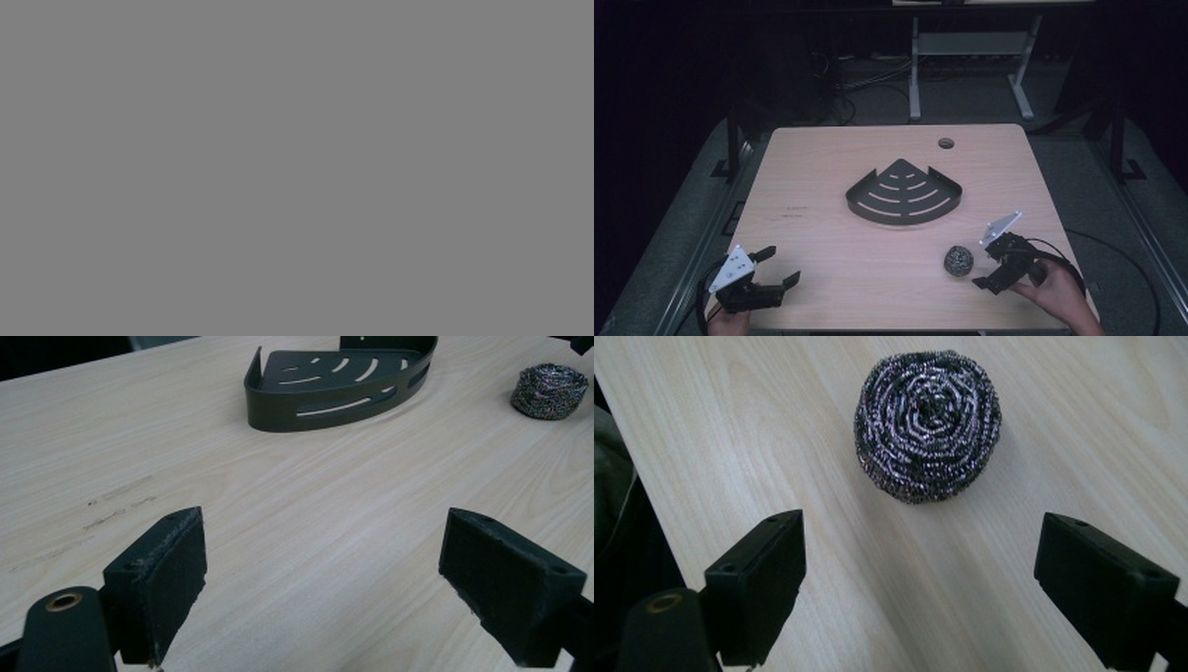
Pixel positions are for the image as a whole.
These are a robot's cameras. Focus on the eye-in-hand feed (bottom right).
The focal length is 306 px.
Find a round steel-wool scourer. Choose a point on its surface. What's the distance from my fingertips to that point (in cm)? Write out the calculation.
Where the fingertips would meet: at (914, 521), depth ≈ 11.2 cm
Round steel-wool scourer: at (928, 425), depth ≈ 11.0 cm
Ahead = object depth - fingertip depth = 11.0 - 11.2 = -0.2 cm
Right of the fingertips ≈ 0.5 cm
Down from the fingertips ≈ -3.5 cm
Total distance = sqrt(ahead^2 + right^2 + down^2) = sqrt((-0.2)^2 + 0.5^2 + (-3.5)^2) = 3.5 cm
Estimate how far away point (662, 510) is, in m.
0.152
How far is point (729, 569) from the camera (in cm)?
6.4
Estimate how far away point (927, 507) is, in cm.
14.5
